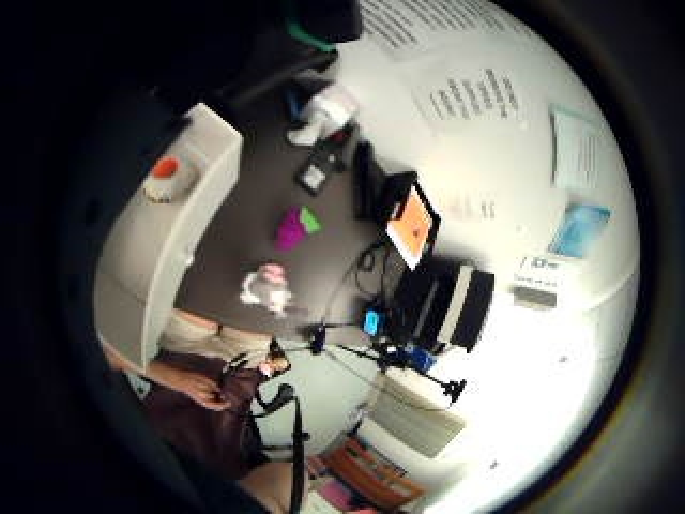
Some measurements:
Checking: how far is the spot at (x=330, y=300) from my camera right now?
=> 22.2 in
Less than 9 in between the lens and the spot at (x=215, y=337)?
=> No
In this picture, how far from the camera is the spot at (x=354, y=386)?
=> 73.3 in
